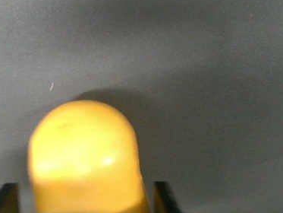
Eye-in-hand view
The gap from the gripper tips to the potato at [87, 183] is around 4.6 centimeters.
